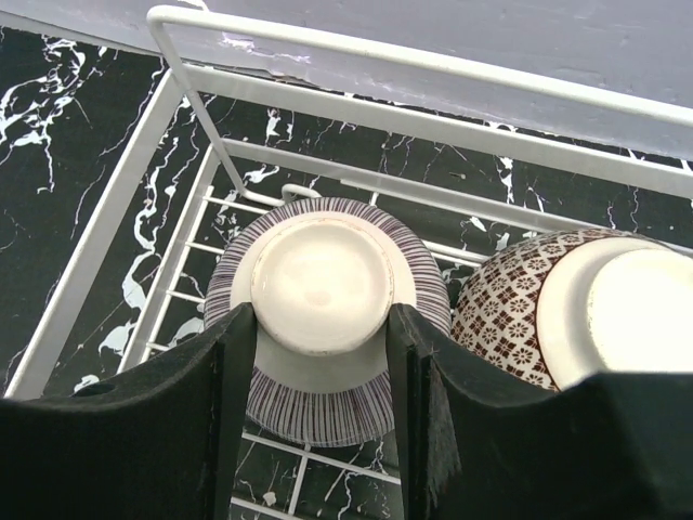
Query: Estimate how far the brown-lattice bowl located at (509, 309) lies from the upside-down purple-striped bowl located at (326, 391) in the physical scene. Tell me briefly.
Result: 0.08 m
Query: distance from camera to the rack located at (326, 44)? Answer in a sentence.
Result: It's roughly 0.13 m from the lens.
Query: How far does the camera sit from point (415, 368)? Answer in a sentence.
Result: I'd estimate 0.11 m.
